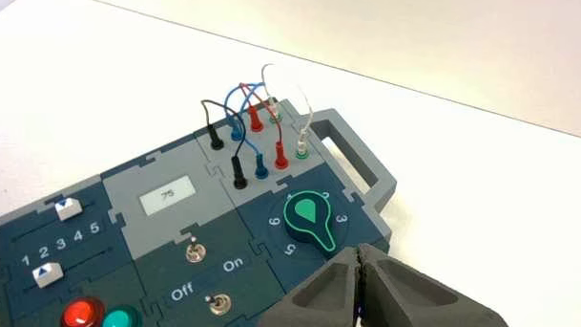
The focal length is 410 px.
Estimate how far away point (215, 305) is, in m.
0.331
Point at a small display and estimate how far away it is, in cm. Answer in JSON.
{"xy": [167, 193], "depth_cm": 38.9}
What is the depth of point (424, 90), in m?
0.568
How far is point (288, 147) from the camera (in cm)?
41.7
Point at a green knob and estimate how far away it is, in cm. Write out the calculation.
Location: (310, 220)
Edges: (286, 226), (333, 220)
Span in the image = sqrt((333 - 286)^2 + (226 - 220)^2) = 47 px
Actual span ≈ 4.1 cm
Depth = focal length * actual span / span in the image = 410 * 4.1 / 47 = 35.8 cm
